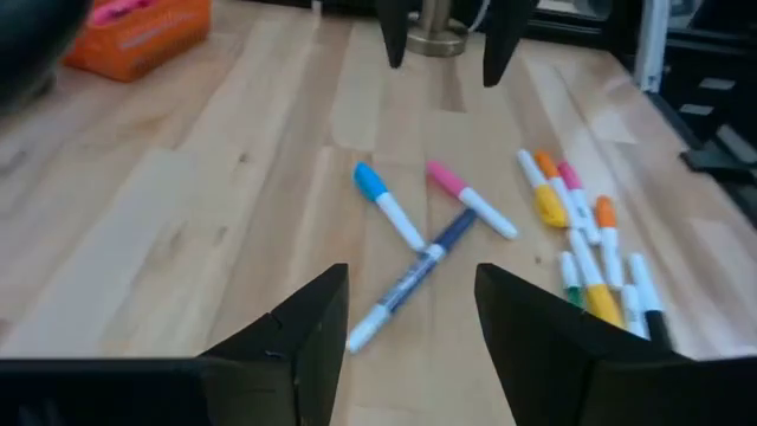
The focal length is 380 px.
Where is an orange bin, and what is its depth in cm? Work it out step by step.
Position in the image: (122, 47)
Opposite edges: (64, 63), (210, 22)
Size in the image = √((210 - 64)² + (63 - 22)²) = 152 px
Actual size ≈ 14.4 cm
Depth = focal length · actual size / size in the image = 380 · 14.4 / 152 = 36.0 cm
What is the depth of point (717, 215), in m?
0.320
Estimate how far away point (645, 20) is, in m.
0.476
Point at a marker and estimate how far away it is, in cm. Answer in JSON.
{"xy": [393, 301], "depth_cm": 22.1}
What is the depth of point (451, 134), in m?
0.357
